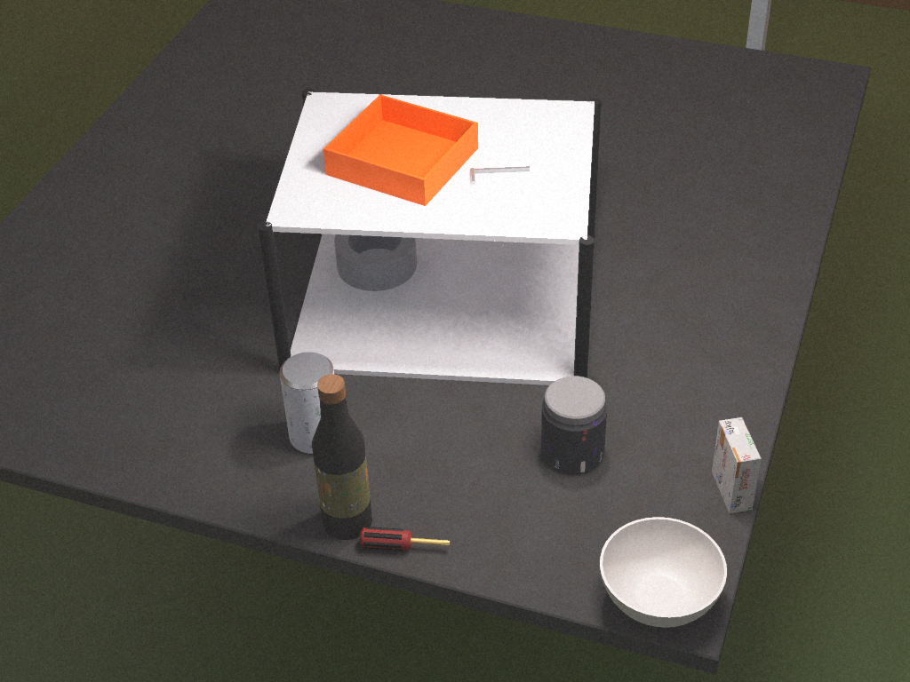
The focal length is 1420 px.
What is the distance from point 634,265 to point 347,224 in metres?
0.499

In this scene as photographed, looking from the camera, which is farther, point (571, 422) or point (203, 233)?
point (203, 233)

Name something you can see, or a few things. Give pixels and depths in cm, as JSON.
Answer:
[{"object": "can", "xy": [303, 396], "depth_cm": 172.3}, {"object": "hex key", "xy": [495, 170], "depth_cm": 180.6}]

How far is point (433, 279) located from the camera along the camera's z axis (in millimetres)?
2029

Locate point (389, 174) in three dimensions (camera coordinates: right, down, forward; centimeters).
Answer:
(-8.1, -20.6, 175.8)

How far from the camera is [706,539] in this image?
161.2 centimetres

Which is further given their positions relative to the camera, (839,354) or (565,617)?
(839,354)

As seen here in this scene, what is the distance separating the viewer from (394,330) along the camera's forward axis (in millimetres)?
1951

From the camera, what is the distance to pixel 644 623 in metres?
1.564

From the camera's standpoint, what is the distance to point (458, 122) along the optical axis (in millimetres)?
1835

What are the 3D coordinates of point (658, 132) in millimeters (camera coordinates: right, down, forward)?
(329, -336, 2295)

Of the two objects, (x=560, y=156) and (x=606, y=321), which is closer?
(x=560, y=156)

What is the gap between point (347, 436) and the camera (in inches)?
62.73

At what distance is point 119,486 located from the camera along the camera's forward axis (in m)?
1.766

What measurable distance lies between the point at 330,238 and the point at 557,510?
608mm

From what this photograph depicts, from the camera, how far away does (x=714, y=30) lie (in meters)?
3.769

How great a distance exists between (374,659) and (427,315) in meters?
0.679

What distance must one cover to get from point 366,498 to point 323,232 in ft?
1.083
